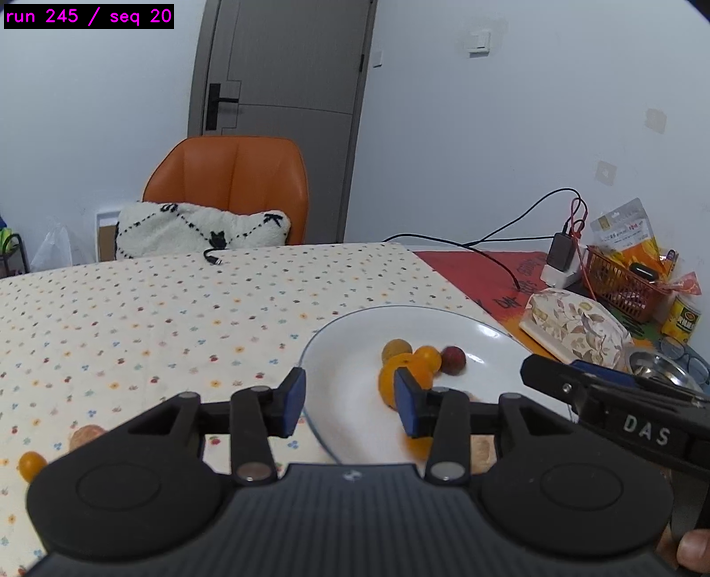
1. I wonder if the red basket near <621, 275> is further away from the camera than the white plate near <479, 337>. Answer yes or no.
yes
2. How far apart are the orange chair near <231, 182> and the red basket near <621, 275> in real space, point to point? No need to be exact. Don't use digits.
nine hundred sixty-two millimetres
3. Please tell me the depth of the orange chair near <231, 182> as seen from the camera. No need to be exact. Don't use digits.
eight hundred thirty millimetres
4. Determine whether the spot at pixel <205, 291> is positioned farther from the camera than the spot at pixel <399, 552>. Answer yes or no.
yes
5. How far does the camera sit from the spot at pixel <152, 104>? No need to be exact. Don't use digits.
one thousand one hundred twenty-two millimetres
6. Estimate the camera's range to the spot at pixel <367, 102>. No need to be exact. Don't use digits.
one thousand four hundred ninety-six millimetres
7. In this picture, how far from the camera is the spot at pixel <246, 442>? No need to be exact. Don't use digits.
seventy-one millimetres
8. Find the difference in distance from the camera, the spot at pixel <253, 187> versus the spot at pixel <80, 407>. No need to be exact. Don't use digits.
six hundred forty-six millimetres
